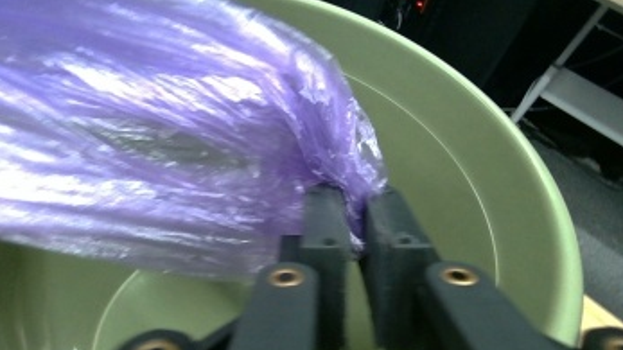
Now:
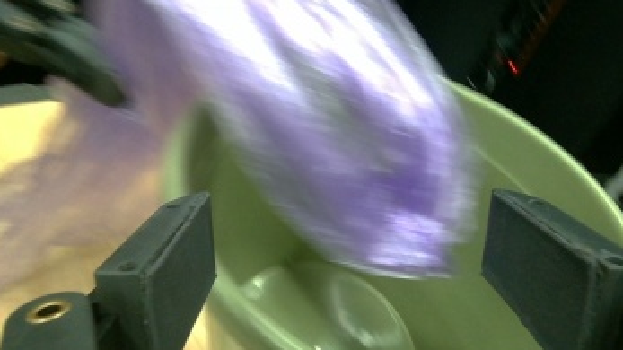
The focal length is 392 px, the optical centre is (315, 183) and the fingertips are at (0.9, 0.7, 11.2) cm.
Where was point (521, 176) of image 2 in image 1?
[423, 113]
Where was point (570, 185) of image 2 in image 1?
[473, 116]
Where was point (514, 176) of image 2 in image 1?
[415, 114]
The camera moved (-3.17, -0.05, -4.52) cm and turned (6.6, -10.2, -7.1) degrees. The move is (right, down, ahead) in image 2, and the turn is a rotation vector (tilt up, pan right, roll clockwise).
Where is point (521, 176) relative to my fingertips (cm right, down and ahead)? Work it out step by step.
Match in image 1: (423, 113)
Lens distortion: small, but the point shifts too little to triangulate reliably
Depth by eye: about 24.2 cm
Right of the camera = (x - centre x) * depth / focal length = (521 - 315) * 24.2 / 392 = 12.7 cm
Down from the camera = (y - centre y) * depth / focal length = (176 - 183) * 24.2 / 392 = -0.4 cm
Offset = (right, down, depth) - fingertips = (12.7, -0.4, 24.2) - (0.9, 0.7, 11.2) = (11.8, -1.1, 13.0) cm
If I closed now, would that point be between the fingertips? no
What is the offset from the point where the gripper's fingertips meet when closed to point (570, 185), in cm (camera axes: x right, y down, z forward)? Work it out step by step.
Match in image 1: (473, 116)
Lens distortion: small
Corrected for the turn = (473, 116) rotated by (-6.6, 10.2, 7.1) degrees = (564, 184)
Parallax in x = 564 - 570 = -6 px, too small to triangulate
Depth by eye: about 21.8 cm
Right of the camera = (x - centre x) * depth / focal length = (570 - 315) * 21.8 / 392 = 14.2 cm
Down from the camera = (y - centre y) * depth / focal length = (185 - 183) * 21.8 / 392 = 0.1 cm
Offset = (right, down, depth) - fingertips = (14.2, 0.1, 21.8) - (0.9, 0.7, 11.2) = (13.3, -0.6, 10.6) cm
If I closed now, would that point be between the fingertips? no
